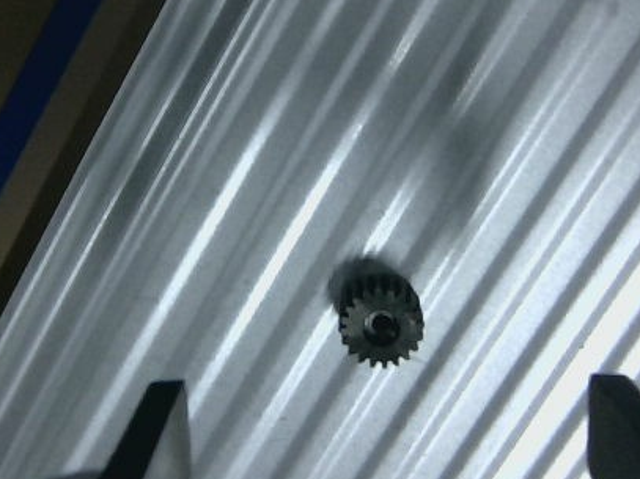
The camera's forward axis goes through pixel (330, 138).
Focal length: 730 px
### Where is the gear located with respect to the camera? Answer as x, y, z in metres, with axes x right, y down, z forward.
(0.013, 0.049, 0.192)

